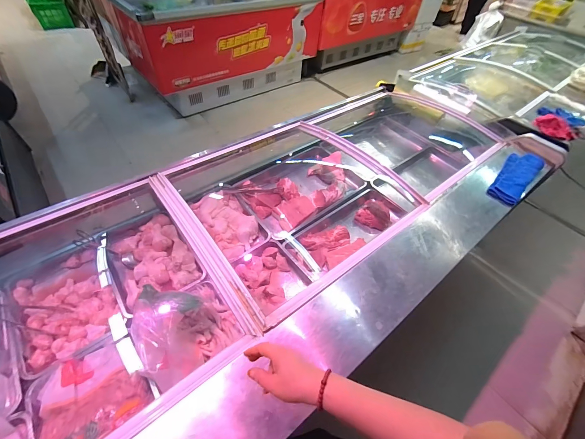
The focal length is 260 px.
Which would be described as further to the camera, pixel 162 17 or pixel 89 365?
pixel 162 17

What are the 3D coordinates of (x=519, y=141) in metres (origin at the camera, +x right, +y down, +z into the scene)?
(1.019, -0.351, 1.179)

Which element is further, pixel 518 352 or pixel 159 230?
pixel 518 352

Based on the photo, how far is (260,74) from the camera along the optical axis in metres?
2.588

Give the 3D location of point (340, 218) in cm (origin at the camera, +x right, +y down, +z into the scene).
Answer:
(22.8, -0.3, 125.5)

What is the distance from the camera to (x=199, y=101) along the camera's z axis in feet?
7.953

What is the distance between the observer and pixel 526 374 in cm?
127.7

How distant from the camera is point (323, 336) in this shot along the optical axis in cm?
64.8

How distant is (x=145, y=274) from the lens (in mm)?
966

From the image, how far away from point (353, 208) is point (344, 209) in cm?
6.3

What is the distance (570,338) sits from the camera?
145.0cm

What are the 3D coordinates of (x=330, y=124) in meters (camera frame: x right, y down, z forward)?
(0.233, -0.586, 1.625)

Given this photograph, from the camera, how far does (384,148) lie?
1554 mm

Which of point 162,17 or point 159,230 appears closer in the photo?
point 159,230

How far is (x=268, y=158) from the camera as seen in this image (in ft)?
4.546

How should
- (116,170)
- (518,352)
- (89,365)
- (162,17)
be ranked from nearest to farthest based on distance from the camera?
(89,365) → (518,352) → (162,17) → (116,170)

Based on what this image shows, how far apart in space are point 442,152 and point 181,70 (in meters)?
2.023

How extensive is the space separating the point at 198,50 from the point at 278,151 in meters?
1.382

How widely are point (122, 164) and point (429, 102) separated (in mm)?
2247

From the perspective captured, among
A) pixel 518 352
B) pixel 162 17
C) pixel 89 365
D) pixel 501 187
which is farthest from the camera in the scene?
pixel 162 17

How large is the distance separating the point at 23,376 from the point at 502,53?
10.279 feet

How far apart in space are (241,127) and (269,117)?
33.7cm

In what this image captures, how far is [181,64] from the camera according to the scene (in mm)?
2087
